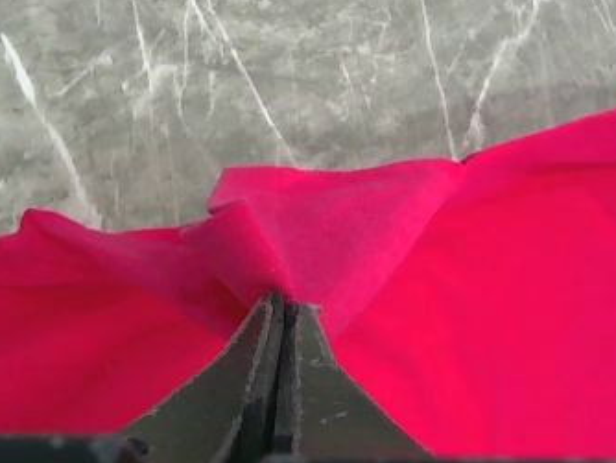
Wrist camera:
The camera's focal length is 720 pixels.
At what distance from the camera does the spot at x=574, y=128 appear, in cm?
51.0
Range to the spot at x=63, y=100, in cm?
32.2
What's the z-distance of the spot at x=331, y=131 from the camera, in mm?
403
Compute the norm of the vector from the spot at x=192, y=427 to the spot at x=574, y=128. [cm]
48.2
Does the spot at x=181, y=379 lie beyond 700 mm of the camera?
no
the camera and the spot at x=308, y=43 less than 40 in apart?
yes
